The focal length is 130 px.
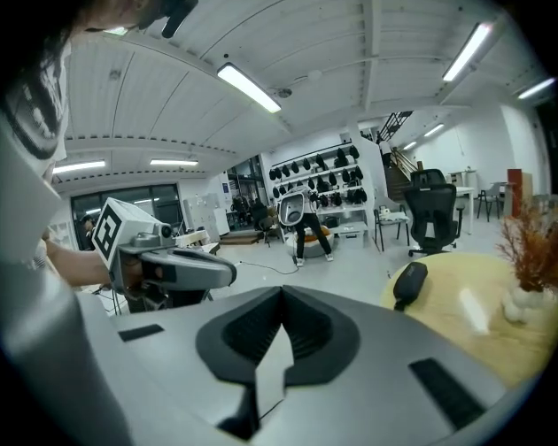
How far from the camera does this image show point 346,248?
6.966 feet

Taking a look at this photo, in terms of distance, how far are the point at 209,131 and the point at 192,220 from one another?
106.49 inches

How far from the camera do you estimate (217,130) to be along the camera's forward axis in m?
2.34

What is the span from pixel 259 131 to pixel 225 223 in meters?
3.40

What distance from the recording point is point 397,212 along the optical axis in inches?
66.11

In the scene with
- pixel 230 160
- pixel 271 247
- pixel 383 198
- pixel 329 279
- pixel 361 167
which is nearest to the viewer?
pixel 329 279

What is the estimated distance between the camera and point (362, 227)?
7.696 ft

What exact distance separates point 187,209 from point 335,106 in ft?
16.35

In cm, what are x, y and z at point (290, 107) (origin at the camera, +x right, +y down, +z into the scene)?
(24.2, -232.5, 216.1)

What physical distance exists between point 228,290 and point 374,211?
2.47m

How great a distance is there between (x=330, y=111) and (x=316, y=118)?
1.212 ft

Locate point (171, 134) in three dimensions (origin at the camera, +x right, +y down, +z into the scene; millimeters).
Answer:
(-2142, -1731, 1907)

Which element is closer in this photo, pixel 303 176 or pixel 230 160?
pixel 303 176

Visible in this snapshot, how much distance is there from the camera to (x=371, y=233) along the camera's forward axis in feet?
7.68

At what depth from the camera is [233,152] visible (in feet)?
11.95

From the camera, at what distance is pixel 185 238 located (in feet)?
8.81

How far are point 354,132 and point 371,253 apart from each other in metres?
2.57

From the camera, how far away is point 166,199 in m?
3.73

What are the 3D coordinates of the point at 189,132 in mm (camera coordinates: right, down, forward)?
(-1823, -1822, 2064)

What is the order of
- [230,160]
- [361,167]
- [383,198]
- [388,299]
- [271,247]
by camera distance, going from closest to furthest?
[388,299] < [383,198] < [361,167] < [271,247] < [230,160]

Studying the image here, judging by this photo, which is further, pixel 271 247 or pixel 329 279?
pixel 271 247

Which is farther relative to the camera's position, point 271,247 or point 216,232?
point 216,232

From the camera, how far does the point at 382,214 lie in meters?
1.80
